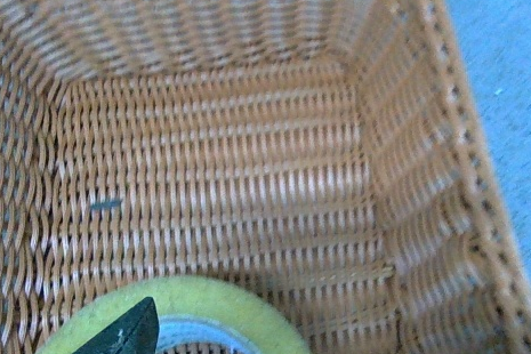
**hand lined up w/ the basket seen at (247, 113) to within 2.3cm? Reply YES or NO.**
NO

